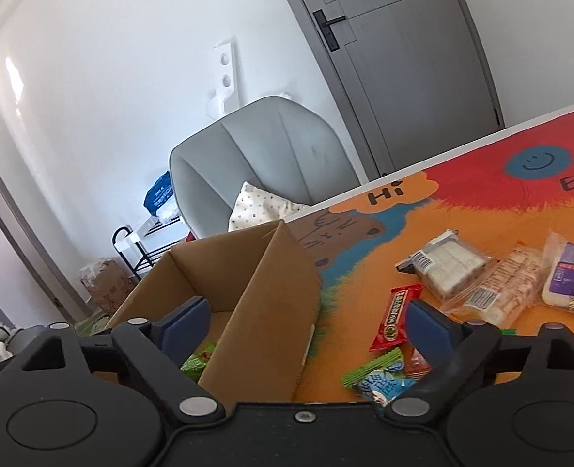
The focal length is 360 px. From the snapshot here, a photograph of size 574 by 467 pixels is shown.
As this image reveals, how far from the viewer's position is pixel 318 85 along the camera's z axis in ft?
5.804

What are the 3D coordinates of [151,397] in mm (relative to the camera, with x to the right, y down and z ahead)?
(-28, 34, 65)

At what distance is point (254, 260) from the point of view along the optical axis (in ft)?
1.170

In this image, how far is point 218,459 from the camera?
47mm

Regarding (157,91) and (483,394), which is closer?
(483,394)

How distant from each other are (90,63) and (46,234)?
54.33 inches

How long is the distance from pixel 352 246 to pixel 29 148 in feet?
8.847

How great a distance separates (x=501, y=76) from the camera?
4.828ft

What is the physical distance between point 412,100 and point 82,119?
2.015 meters

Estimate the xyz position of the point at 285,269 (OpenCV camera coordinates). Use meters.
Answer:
(-0.001, 0.029, 0.293)

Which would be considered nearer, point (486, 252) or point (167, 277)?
point (486, 252)

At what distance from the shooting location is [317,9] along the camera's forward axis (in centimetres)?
156.5

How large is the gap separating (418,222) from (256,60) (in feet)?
5.362

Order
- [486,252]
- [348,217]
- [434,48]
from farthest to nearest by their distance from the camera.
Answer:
[434,48], [348,217], [486,252]

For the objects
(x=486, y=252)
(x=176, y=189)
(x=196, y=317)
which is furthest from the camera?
(x=176, y=189)

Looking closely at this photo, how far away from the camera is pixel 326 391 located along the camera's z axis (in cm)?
26.4

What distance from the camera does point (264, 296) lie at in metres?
0.260

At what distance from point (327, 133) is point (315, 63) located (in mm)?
998

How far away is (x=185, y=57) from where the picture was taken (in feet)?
5.763

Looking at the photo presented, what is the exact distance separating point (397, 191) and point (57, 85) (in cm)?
235.3

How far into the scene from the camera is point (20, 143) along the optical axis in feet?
6.923

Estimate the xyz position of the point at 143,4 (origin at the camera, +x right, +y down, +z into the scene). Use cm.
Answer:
(-82.2, -125.9, 160.6)

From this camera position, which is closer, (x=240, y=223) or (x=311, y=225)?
(x=311, y=225)
